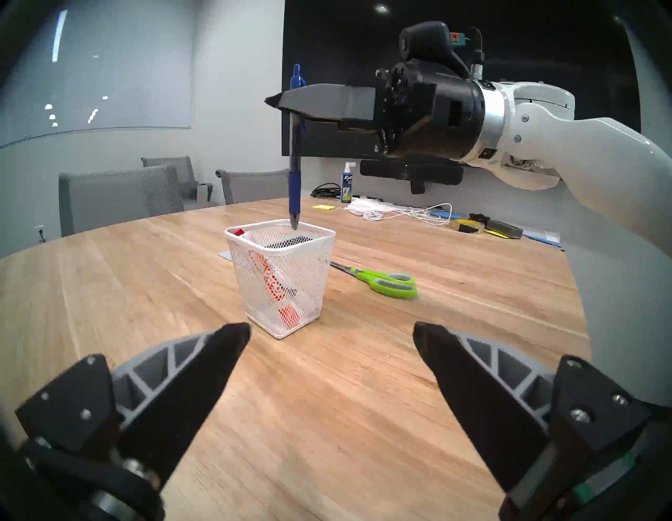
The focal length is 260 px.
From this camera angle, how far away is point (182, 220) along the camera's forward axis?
0.755 metres

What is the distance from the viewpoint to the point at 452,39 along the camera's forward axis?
0.614 feet

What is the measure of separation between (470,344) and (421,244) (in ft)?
1.933

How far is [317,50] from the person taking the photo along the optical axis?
117.6 centimetres

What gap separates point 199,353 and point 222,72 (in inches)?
96.03

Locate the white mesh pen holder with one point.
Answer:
(281, 277)

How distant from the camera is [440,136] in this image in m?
0.199

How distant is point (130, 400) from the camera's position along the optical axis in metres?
0.058

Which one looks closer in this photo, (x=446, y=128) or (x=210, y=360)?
(x=210, y=360)

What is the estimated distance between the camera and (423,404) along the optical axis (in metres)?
0.207

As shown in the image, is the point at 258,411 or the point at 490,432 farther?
the point at 258,411

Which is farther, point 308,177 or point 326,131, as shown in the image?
point 308,177

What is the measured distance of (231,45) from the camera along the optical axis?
1665 mm

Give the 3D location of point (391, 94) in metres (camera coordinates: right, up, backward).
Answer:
(0.044, 0.128, -0.187)

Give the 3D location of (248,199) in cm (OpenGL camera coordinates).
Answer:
(-39.8, 27.7, -116.8)

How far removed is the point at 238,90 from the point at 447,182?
5.461 feet

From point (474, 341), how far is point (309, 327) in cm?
23.5

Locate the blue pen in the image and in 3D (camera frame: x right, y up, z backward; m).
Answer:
[296, 174], at (-0.033, 0.074, -0.222)

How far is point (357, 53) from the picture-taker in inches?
42.05
